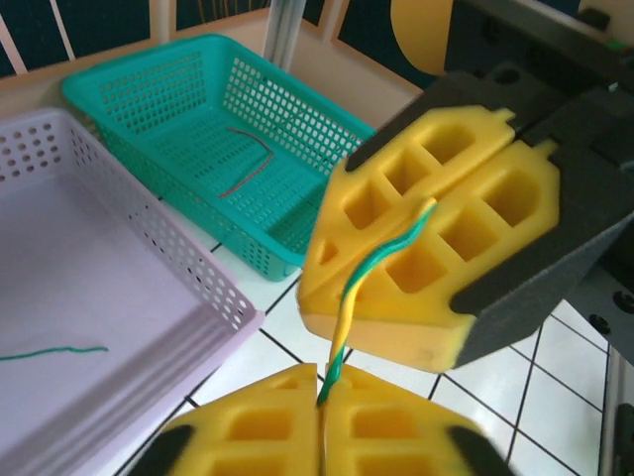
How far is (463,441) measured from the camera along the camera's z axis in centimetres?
6.0

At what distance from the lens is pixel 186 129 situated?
578 mm

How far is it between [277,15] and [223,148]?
0.282 metres

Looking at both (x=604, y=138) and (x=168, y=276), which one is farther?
(x=168, y=276)

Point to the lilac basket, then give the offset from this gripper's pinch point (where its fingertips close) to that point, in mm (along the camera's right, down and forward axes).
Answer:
(227, 315), offset (-90, 42, 301)

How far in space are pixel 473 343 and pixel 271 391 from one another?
0.046 m

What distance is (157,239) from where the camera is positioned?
42.0 cm

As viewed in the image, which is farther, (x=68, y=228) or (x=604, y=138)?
(x=68, y=228)

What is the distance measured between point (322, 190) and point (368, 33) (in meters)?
0.284

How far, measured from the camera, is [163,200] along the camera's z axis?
48.9 cm

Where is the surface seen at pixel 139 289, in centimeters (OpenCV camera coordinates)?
(-18.6, 5.1, 41.2)

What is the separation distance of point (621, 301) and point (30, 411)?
0.406 metres

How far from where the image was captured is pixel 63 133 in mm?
439

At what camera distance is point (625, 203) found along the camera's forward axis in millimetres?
70

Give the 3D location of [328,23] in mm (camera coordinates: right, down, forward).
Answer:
(23, -372, 667)

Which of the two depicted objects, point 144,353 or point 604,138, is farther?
point 144,353

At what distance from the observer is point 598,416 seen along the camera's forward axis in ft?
1.578

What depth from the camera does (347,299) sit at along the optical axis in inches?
3.17

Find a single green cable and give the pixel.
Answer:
(53, 350)
